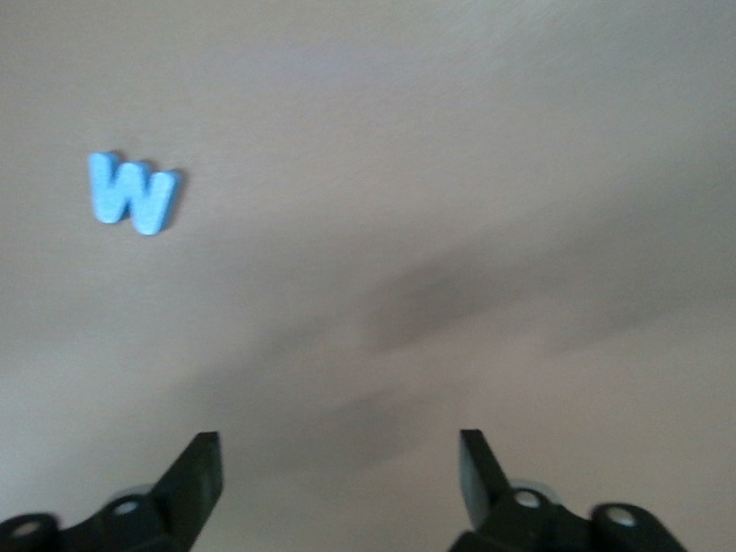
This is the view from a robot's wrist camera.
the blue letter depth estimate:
19.9 centimeters
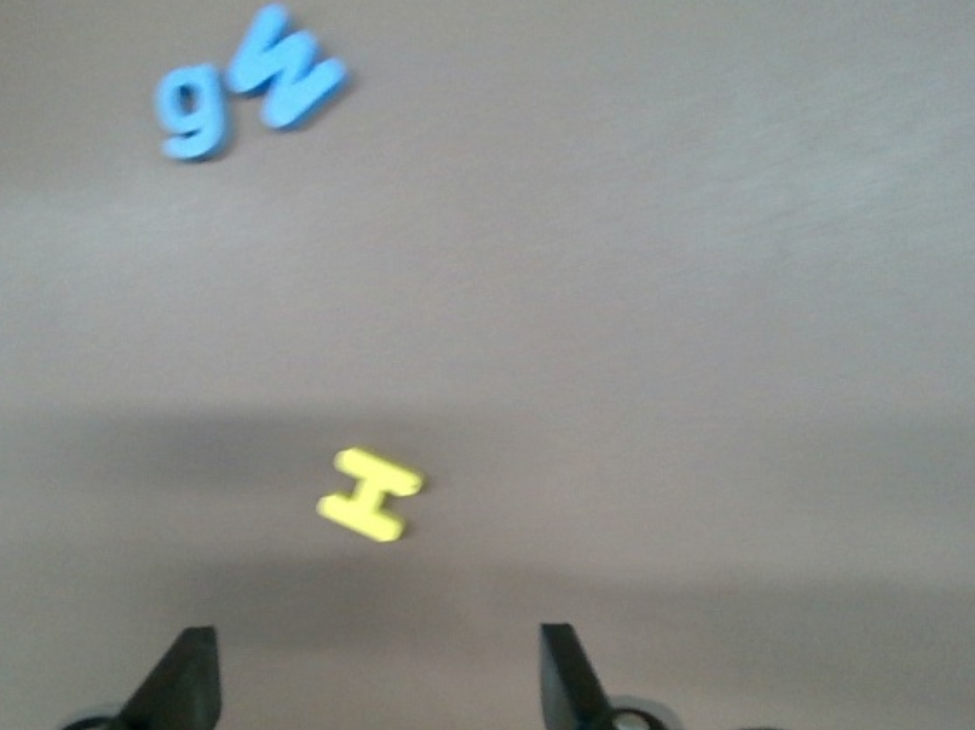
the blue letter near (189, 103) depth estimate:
25.8 centimeters
